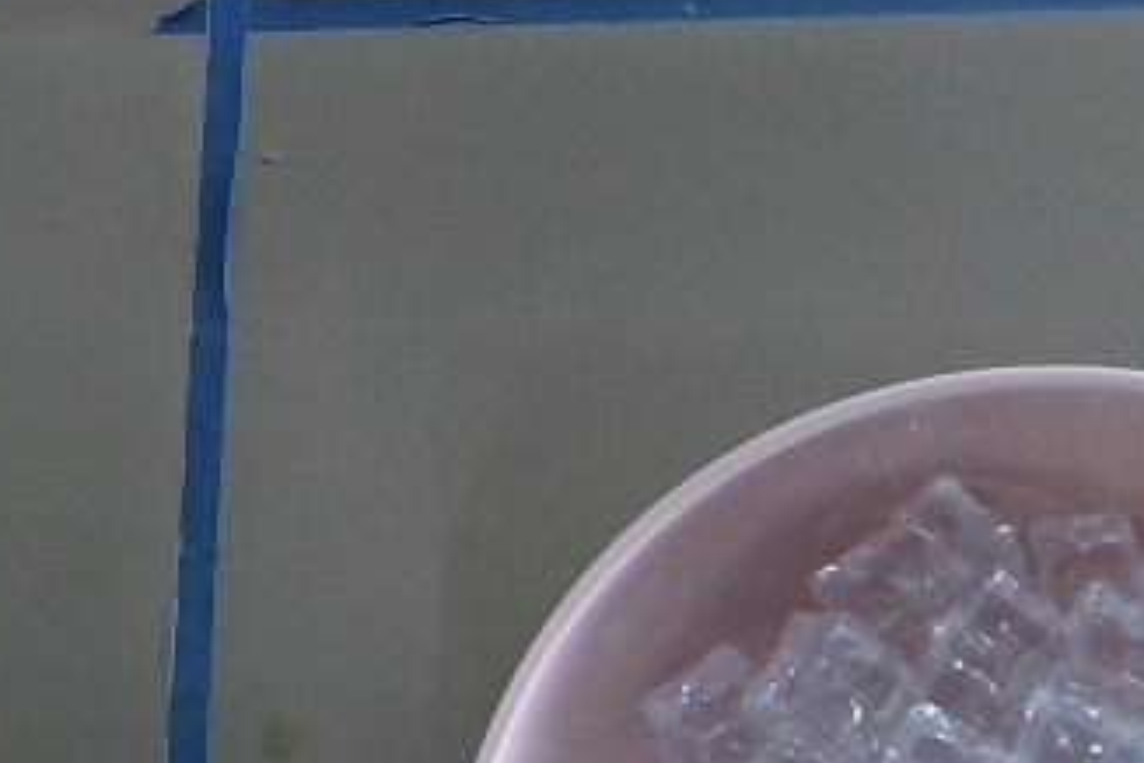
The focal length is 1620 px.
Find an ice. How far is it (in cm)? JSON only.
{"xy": [1072, 547], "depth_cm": 31.1}
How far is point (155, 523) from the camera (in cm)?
39.1
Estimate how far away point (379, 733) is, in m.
0.372
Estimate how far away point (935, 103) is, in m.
0.372
